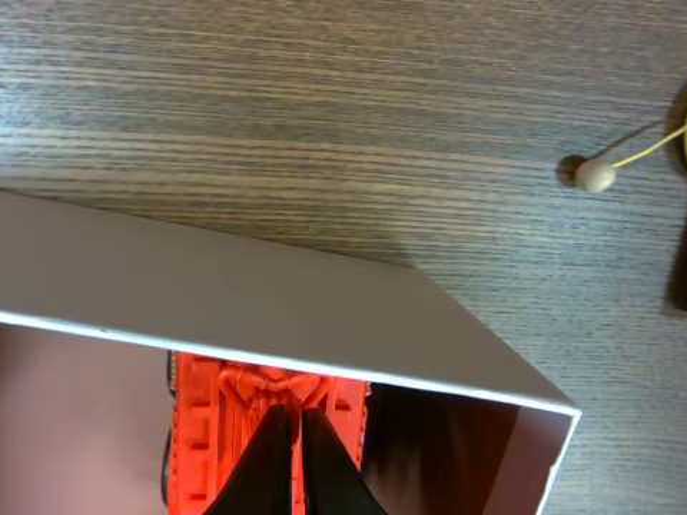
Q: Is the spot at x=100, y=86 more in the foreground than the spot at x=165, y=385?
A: yep
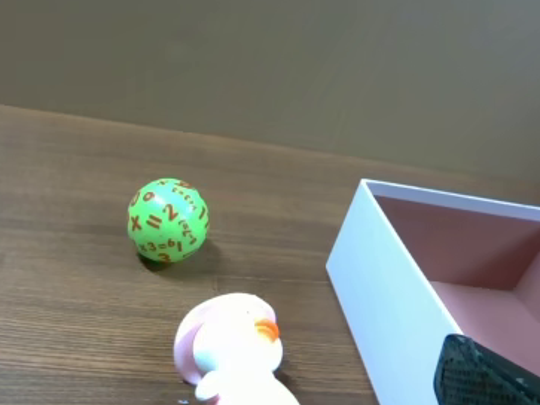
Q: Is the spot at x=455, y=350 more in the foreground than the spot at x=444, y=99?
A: yep
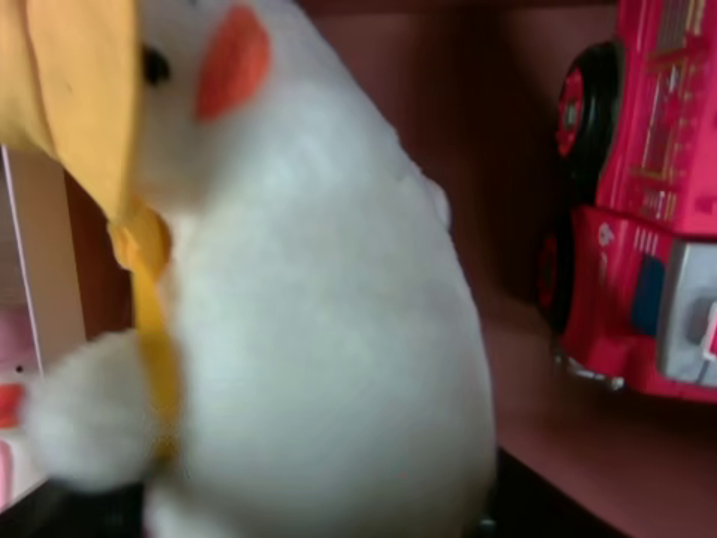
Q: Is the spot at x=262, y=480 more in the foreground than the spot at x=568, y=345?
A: yep
